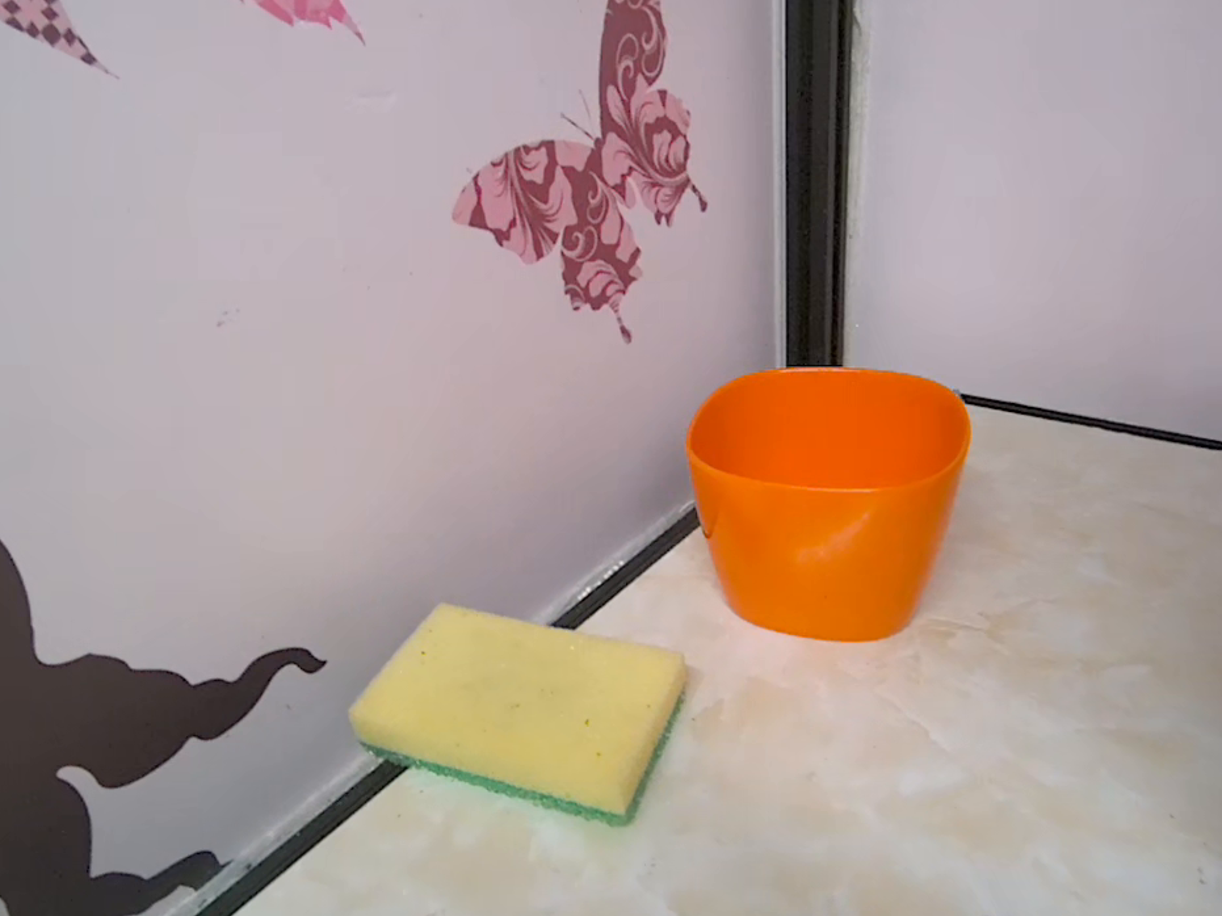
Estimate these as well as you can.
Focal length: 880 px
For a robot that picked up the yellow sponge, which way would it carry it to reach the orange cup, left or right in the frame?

right

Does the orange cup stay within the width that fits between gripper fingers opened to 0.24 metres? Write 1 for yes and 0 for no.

1

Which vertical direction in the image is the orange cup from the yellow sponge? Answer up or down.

up

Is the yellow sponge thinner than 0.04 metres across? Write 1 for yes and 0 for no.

0

